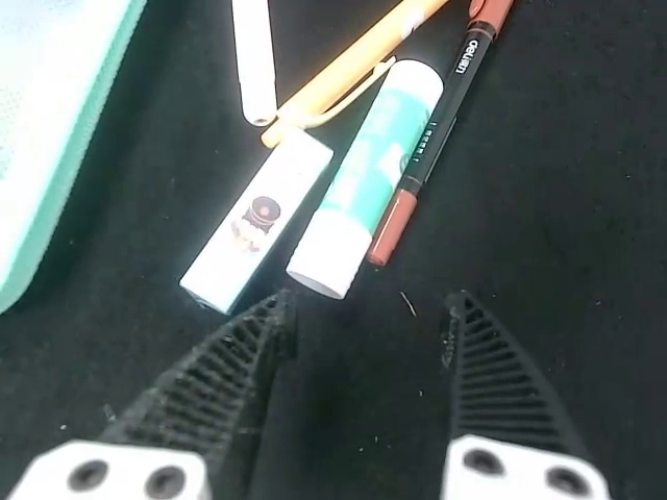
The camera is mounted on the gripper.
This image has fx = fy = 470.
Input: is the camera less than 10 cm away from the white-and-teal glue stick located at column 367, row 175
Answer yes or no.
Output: no
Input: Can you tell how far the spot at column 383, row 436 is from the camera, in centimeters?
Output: 15.2 cm
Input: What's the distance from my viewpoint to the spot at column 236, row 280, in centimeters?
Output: 13.9 cm
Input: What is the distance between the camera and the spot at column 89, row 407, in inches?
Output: 5.5 in
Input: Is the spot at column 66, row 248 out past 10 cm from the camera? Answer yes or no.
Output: yes
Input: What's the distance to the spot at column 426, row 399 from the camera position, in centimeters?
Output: 15.7 cm
